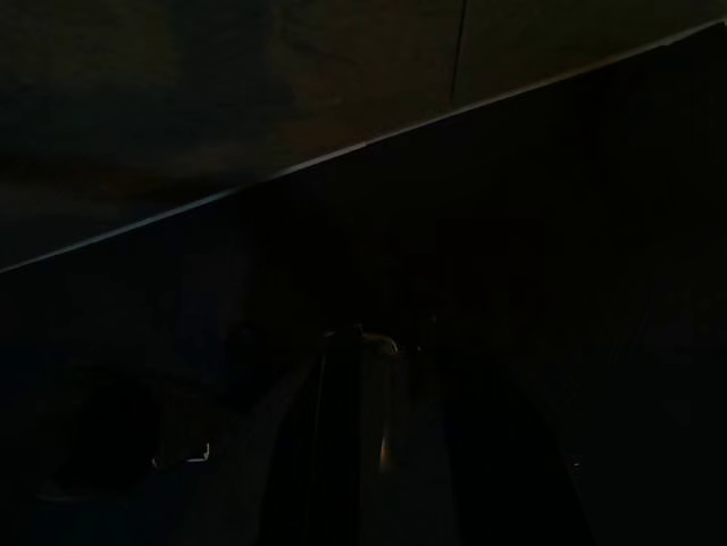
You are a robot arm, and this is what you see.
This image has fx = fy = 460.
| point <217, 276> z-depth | 27.1 inches. |
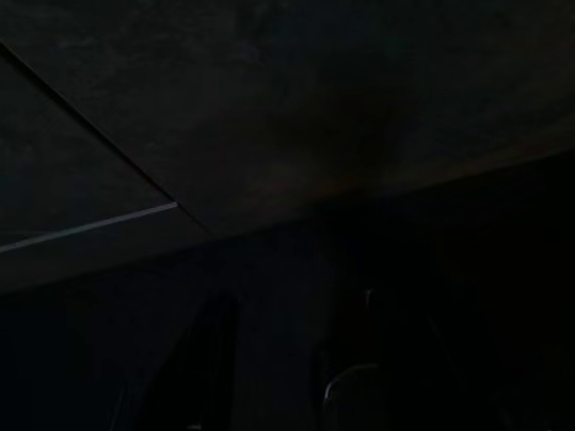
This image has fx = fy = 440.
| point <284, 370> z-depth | 21.7 inches. |
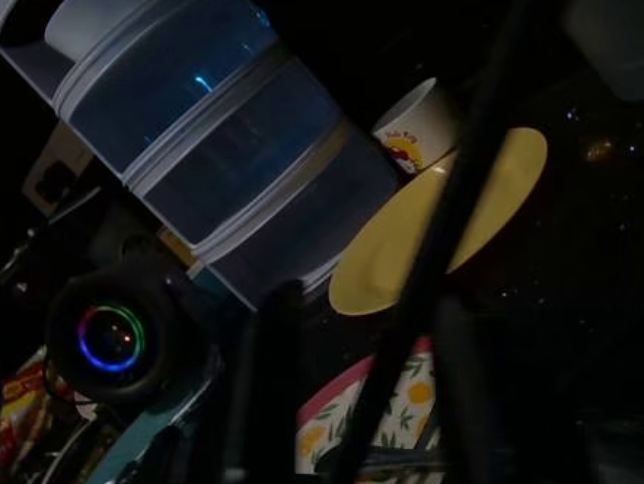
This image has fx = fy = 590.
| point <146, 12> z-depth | 21.1 inches. |
